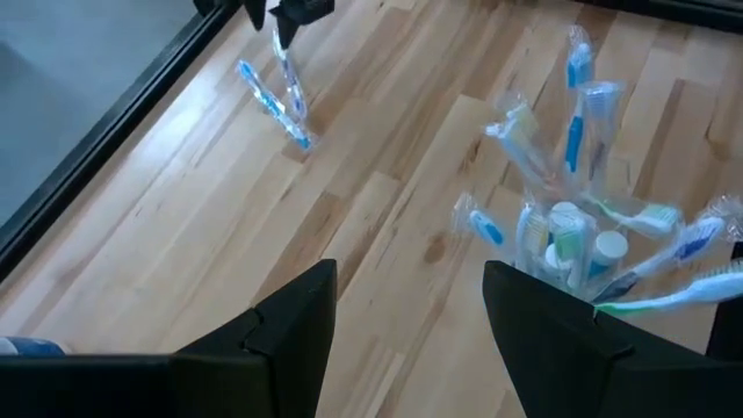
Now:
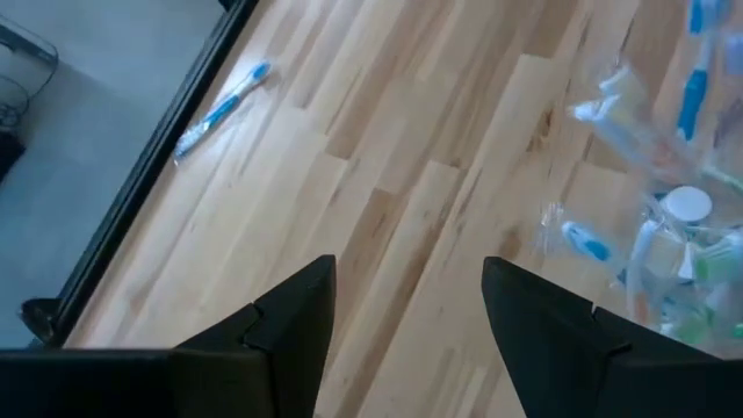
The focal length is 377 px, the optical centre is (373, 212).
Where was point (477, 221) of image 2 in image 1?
[410, 226]
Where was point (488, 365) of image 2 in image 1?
[406, 351]
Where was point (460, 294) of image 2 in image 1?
[389, 288]
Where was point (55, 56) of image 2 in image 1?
out of view
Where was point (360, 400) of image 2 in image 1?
hidden
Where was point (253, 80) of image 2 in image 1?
[220, 82]
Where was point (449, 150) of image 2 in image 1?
[393, 165]
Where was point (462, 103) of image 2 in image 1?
[408, 127]
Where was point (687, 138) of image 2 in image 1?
[572, 170]
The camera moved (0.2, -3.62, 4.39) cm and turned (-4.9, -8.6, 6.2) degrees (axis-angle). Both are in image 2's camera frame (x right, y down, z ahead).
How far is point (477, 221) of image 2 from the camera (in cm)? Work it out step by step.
In image 1: (410, 226)
Lens distortion: small
Without the rotation = (410, 226) rotated by (4.9, 8.6, -6.2) degrees = (468, 186)
Disparity in y = 186 − 221 = -35 px
Pixels from centre = 186 − 212 = -26 px
Depth = (focal length × move down − pixels from centre × move ahead) ÷ disparity = (377 × (-3.62) − (-26) × 4.39) ÷ (-35) = (-1364.74 − (-114.14)) ÷ (-35) = -1250.6 ÷ (-35) = 35.7 cm
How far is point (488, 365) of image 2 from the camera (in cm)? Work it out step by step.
In image 1: (406, 351)
Lens distortion: small
Without the rotation = (406, 351) rotated by (4.9, 8.6, -6.2) degrees = (476, 311)
Disparity in y = 311 − 365 = -54 px
Pixels from centre = 311 − 212 = 99 px
Depth = (focal length × move down − pixels from centre × move ahead) ÷ disparity = (377 × (-3.62) − 99 × 4.39) ÷ (-54) = (-1364.74 − 434.61) ÷ (-54) = -1799.35 ÷ (-54) = 33.3 cm
